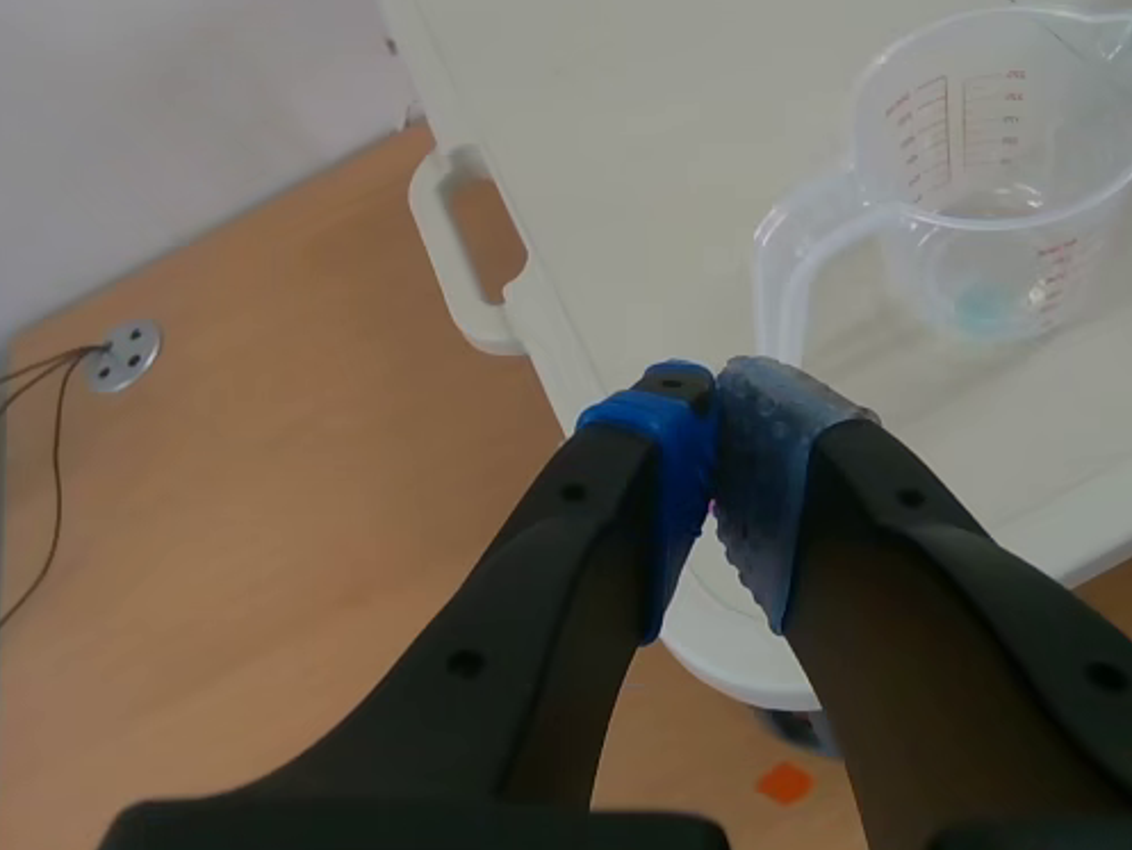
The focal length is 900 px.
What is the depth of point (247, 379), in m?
0.72
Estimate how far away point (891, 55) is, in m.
0.30
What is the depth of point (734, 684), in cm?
29.3
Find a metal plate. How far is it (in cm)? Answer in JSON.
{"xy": [133, 342], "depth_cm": 77.9}
